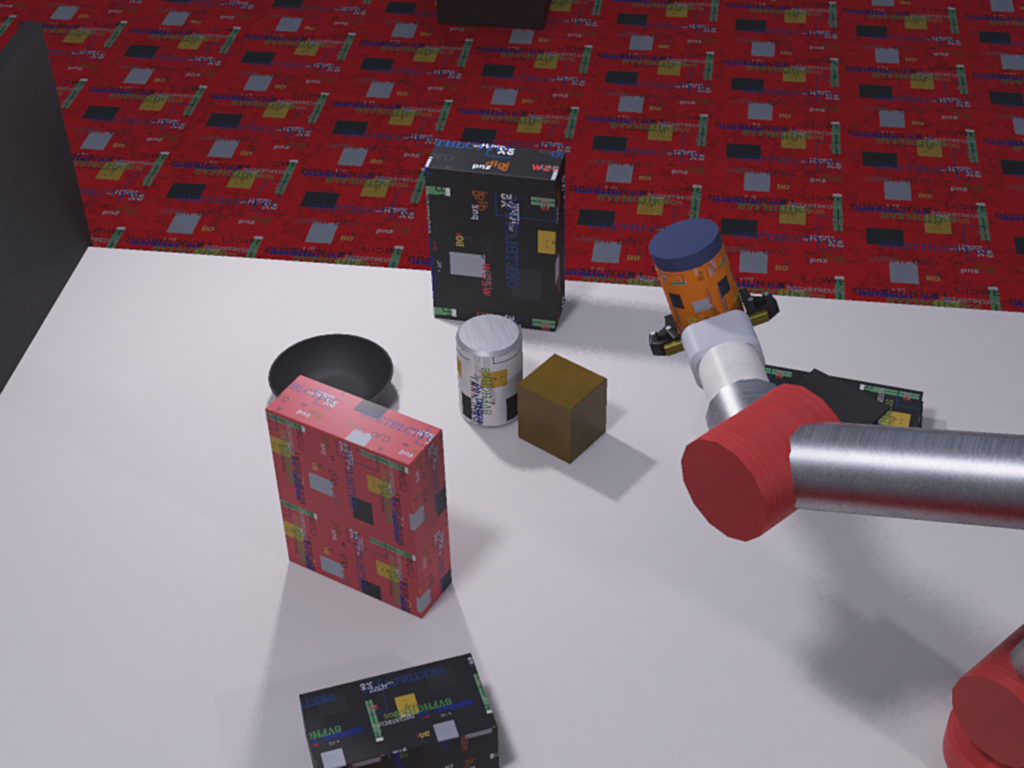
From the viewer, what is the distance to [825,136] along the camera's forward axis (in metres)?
3.652

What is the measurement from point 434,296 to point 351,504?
1.526ft

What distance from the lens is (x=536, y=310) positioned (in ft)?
6.239

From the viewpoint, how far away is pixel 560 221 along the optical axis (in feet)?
6.066

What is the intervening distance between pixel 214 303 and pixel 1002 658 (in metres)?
1.065

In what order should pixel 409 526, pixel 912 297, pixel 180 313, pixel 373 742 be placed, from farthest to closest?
pixel 912 297 → pixel 180 313 → pixel 409 526 → pixel 373 742

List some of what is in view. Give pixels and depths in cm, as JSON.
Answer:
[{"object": "box", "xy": [362, 494], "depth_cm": 149.9}]

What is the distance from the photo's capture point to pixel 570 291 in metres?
1.981

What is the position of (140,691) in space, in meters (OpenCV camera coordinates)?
(-0.355, 0.294, 1.508)

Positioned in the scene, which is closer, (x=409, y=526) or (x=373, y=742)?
(x=373, y=742)

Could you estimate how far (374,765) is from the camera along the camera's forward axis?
4.513 ft

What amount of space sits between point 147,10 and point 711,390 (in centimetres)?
323.2

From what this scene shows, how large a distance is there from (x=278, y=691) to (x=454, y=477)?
333mm

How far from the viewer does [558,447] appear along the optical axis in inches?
68.30

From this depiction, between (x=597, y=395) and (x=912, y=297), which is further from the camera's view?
(x=912, y=297)

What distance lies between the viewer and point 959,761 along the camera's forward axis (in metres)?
1.394

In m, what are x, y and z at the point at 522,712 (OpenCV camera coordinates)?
(0.010, 0.308, 1.481)

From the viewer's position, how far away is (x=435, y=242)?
186.8 cm
